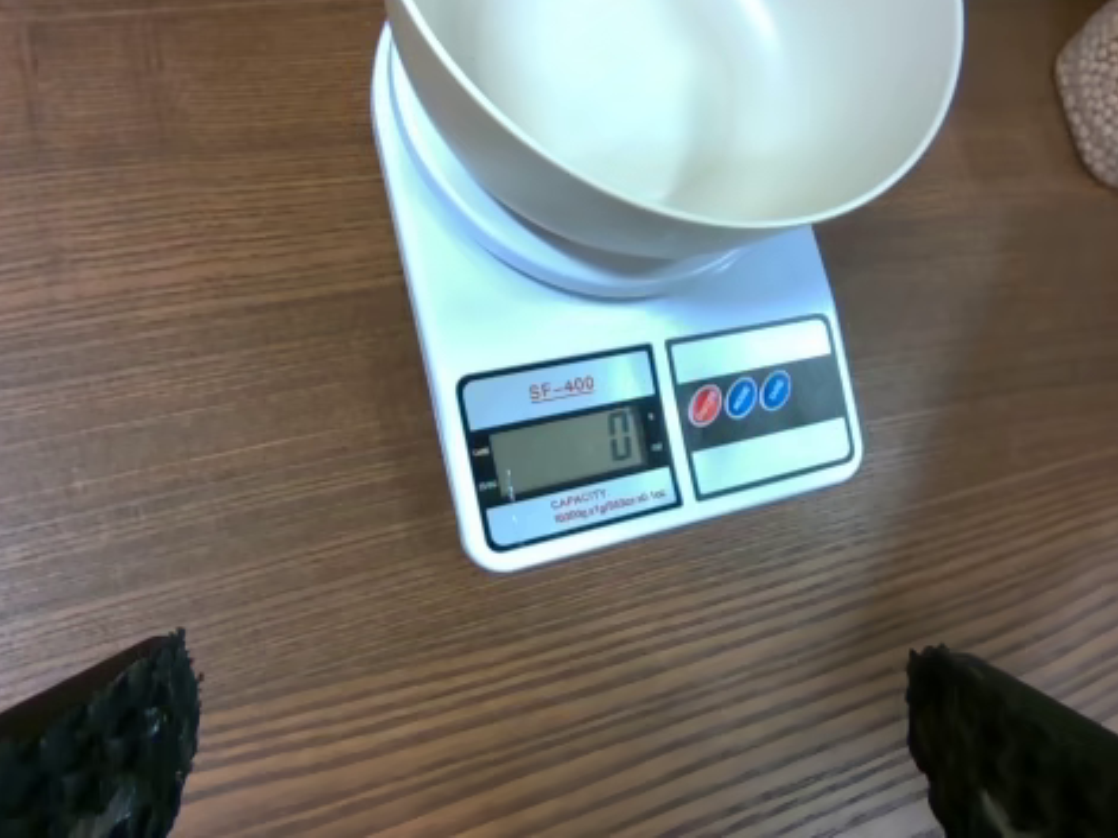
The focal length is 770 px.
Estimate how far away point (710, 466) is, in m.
0.264
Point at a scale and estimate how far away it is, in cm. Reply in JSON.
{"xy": [642, 376], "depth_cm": 25.7}
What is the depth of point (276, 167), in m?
0.255
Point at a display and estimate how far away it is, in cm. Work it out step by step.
Location: (582, 447)
Edges: (497, 468), (642, 432)
Apparent size = √((642 - 497)² + (468 - 432)²) = 149 px
Real size ≈ 5.0 cm
Distance from the camera = focal length · real size / apparent size = 770 · 5.0 / 149 = 25.8 cm
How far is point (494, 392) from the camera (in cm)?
24.0
